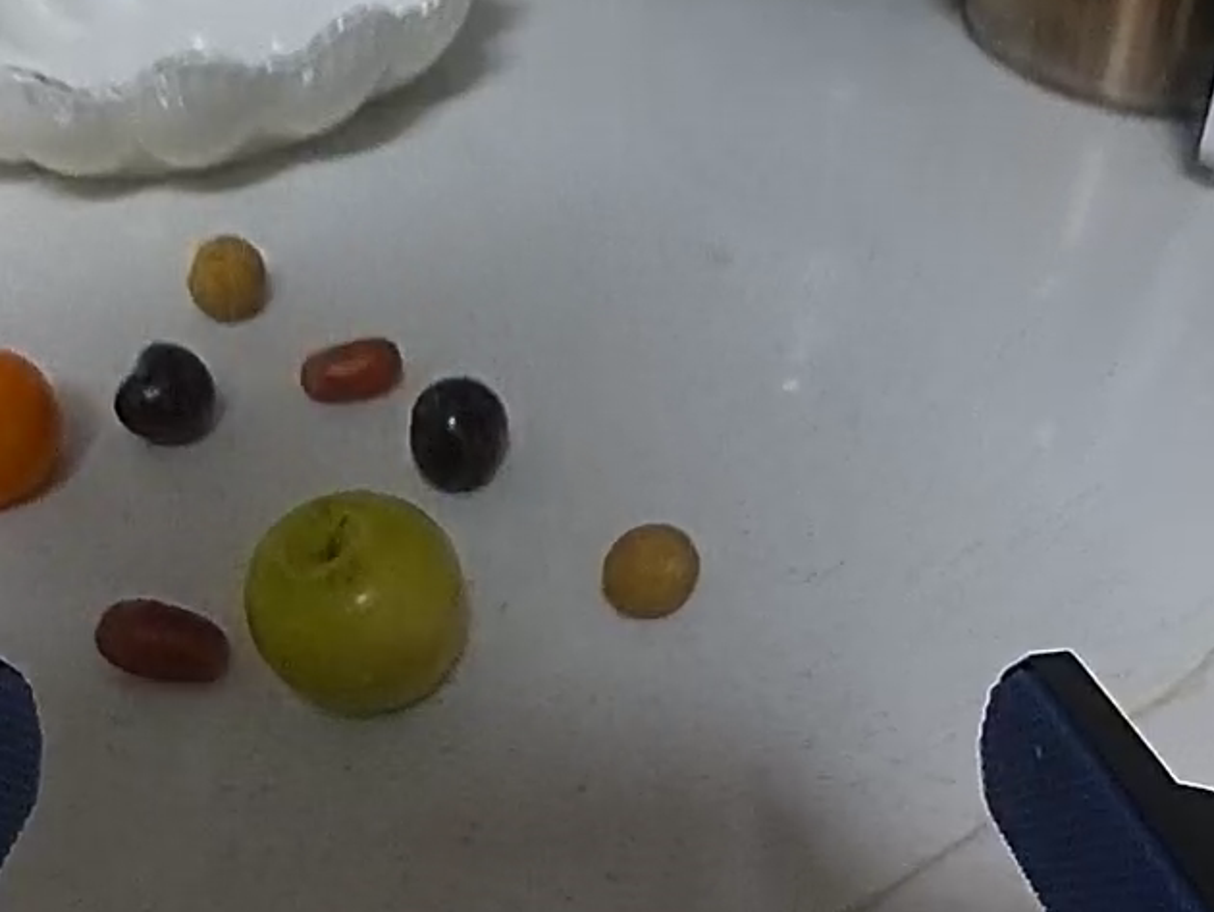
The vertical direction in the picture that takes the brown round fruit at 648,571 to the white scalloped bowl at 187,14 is up.
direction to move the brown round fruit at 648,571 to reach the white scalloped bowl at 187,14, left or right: left
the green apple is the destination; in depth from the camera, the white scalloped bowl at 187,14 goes closer
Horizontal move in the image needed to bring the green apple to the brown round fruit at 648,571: right.
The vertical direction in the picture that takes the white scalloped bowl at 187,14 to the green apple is down.
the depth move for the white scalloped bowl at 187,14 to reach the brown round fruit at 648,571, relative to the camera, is closer
